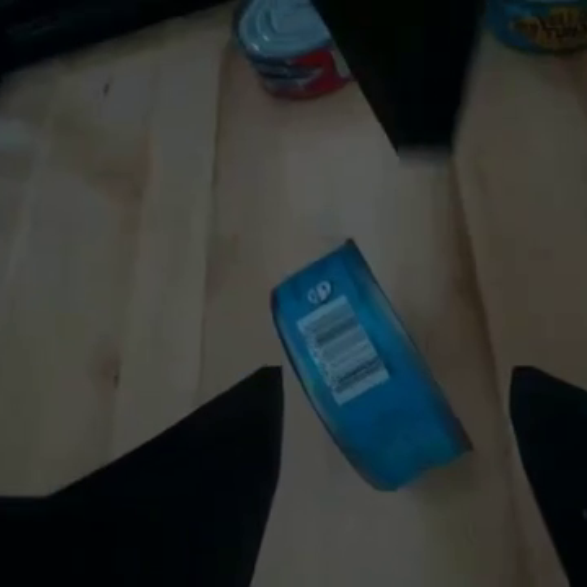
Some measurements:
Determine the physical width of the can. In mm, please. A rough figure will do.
33

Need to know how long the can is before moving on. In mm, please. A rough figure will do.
72

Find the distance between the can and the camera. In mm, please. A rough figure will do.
148

